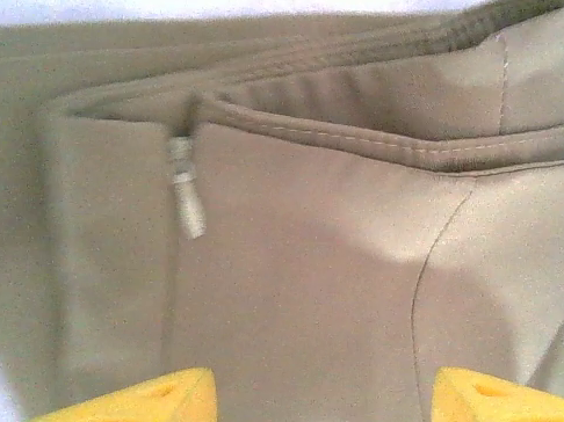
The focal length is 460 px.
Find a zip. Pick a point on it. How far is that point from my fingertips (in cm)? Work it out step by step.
Where the fingertips would meet: at (324, 391), depth ≈ 9.3 cm
Zip: at (192, 215), depth ≈ 12.6 cm
Ahead = object depth − fingertip depth = 12.6 − 9.3 = 3.3 cm
Right of the fingertips ≈ -3.6 cm
Down from the fingertips ≈ -3.6 cm
Distance = √(ahead² + right² + down²) = √(3.3² + (-3.6)² + (-3.6)²) = 6.1 cm
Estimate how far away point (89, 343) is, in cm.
12.7
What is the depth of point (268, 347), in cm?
14.4
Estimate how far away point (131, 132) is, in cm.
11.6
